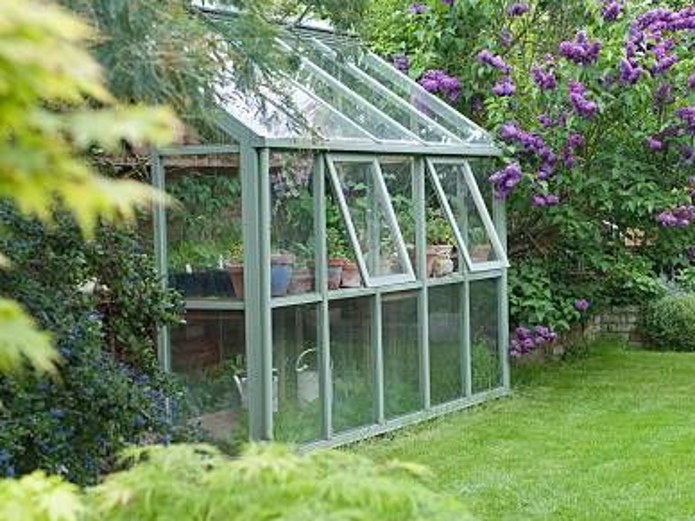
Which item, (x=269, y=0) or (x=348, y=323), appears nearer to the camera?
(x=269, y=0)

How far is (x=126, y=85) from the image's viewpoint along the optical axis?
17.4ft

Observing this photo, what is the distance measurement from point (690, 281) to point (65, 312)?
9.50 m

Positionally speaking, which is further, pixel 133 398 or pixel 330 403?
pixel 330 403

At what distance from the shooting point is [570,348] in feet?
41.2

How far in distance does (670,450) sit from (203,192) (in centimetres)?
336

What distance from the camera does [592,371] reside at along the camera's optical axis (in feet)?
38.4

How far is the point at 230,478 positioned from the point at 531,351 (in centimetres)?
859

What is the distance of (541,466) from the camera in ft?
25.9

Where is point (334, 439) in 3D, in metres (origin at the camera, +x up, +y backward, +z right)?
(-1.15, -8.41, -0.09)

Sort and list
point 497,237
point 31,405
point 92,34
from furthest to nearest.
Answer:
point 497,237 > point 31,405 > point 92,34

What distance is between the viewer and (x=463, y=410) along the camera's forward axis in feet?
32.4

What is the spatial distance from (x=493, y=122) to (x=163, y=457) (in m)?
7.79

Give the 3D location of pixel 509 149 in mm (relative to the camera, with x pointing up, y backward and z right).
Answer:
(888, -10512, 1297)

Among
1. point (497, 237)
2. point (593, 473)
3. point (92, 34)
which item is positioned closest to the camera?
point (92, 34)

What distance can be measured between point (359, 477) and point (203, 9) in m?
4.28

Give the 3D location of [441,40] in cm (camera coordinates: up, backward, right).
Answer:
(193, -1153, 82)

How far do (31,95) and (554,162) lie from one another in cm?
928

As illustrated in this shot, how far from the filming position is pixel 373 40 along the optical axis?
1259cm

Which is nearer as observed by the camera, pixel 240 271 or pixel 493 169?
pixel 240 271

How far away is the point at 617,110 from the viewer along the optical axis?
11210mm

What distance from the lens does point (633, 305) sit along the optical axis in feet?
43.9

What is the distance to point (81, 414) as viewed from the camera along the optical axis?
6092 mm
